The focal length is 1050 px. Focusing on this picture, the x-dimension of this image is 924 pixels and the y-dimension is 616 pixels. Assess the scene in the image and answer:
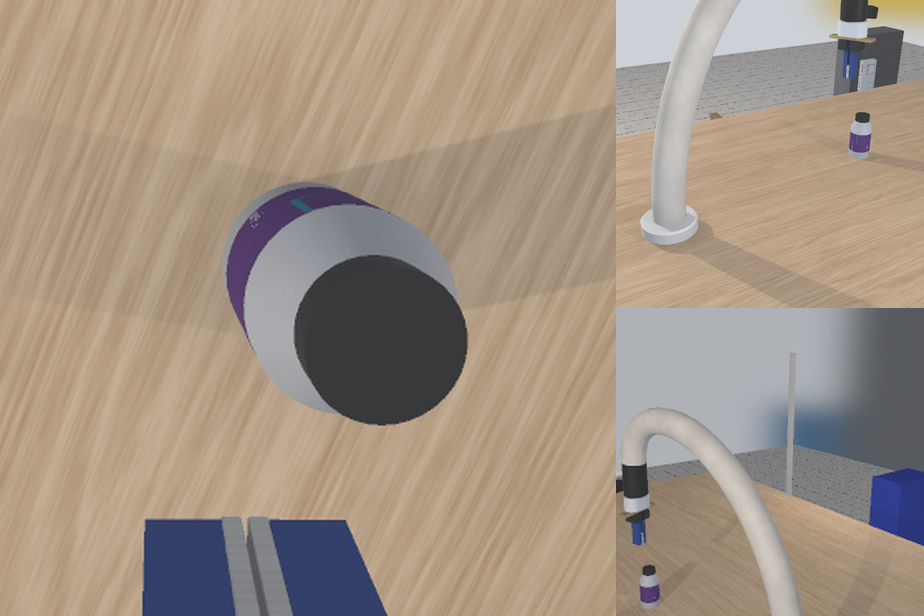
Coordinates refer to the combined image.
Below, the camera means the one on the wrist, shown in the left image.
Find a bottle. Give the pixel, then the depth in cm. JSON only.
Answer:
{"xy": [344, 303], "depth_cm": 19.2}

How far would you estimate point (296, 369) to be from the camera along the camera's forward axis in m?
0.211

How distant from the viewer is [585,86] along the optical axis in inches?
11.34

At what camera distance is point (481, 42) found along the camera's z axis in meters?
0.281

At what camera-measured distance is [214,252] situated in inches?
11.04

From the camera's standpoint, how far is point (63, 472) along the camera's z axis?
0.938ft

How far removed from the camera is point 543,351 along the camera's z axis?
30.2 centimetres

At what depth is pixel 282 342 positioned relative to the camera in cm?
21.0

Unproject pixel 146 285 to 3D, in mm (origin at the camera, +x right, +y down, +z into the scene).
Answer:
(-43, -6, 279)

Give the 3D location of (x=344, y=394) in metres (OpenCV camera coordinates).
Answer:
(0.007, 0.016, 0.196)

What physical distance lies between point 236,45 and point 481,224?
0.081 meters

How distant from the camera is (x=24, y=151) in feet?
0.874
